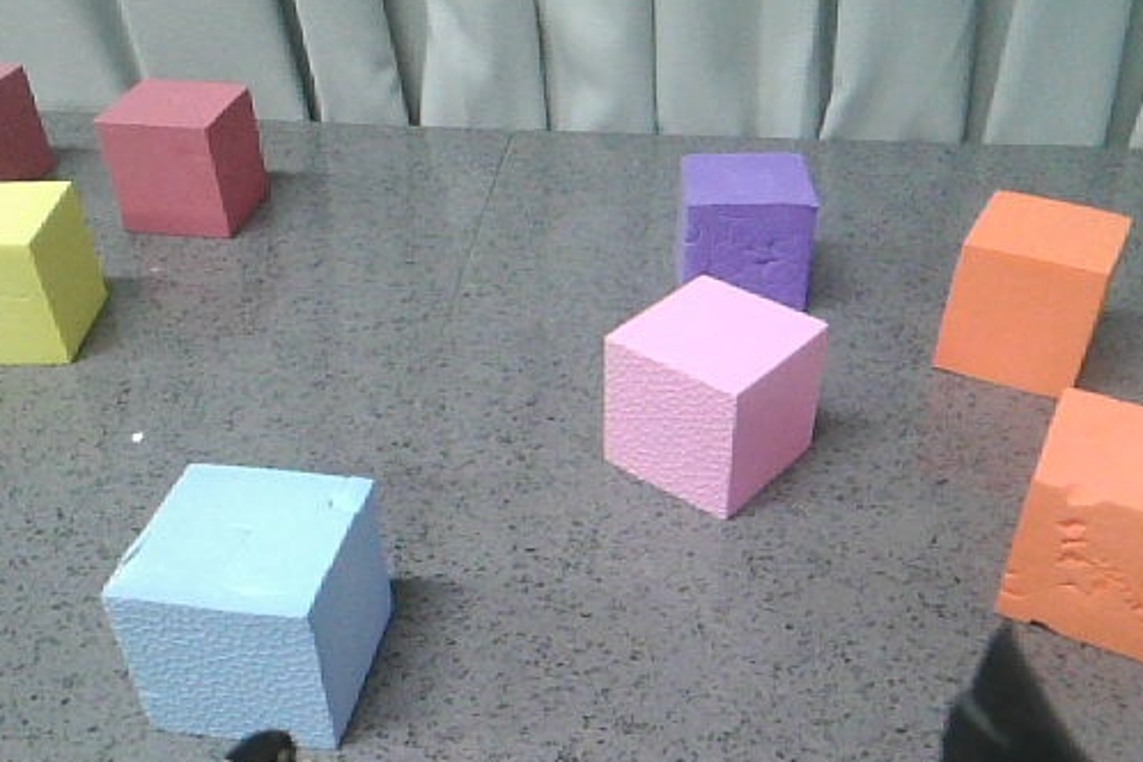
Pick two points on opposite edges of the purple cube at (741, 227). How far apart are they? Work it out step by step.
Real size ≈ 6.1 cm
Opposite edges: (679, 225), (812, 231)
Size in pixels = √((812 - 679)² + (231 - 225)²) = 133 px
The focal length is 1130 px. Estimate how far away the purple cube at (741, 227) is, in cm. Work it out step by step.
Depth = focal length × real size / size in pixels = 1130 × 6.1 / 133 = 51.8 cm
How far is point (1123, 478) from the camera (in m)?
0.355
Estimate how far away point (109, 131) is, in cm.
57.3
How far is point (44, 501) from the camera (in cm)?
43.9
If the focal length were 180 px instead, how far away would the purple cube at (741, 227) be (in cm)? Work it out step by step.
Depth = focal length × real size / size in pixels = 180 × 6.1 / 133 = 8.3 cm
